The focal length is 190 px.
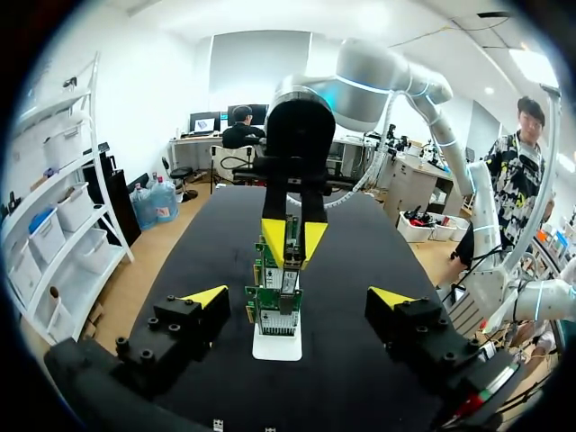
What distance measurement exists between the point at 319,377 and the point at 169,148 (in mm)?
3123

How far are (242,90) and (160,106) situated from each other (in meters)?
1.343

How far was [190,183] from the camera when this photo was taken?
265.3cm

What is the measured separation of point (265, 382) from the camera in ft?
0.678

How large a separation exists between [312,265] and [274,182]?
0.286 metres

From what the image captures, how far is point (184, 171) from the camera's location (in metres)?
2.033

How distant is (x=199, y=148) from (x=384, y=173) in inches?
120.67

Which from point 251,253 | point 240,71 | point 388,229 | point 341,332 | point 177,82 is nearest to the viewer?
point 341,332

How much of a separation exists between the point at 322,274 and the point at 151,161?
265.5cm

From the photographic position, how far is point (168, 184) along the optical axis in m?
1.654

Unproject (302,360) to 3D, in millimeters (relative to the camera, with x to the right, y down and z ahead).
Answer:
(9, 227, 245)

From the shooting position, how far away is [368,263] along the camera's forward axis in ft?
1.484

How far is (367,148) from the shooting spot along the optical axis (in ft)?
8.376

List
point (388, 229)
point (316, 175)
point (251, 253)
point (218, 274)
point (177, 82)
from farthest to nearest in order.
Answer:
point (177, 82) → point (388, 229) → point (251, 253) → point (218, 274) → point (316, 175)

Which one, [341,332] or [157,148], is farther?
[157,148]

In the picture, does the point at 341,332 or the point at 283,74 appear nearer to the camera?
the point at 341,332

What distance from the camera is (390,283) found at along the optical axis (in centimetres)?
39.4

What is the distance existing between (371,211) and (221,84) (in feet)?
10.454

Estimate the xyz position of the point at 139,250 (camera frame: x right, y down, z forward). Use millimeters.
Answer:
(-1463, 285, 1299)

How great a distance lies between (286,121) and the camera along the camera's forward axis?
16.5cm

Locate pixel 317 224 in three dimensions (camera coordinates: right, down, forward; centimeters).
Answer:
(1.9, 0.4, 17.4)

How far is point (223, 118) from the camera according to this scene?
2.606 metres

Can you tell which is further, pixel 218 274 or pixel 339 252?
pixel 339 252
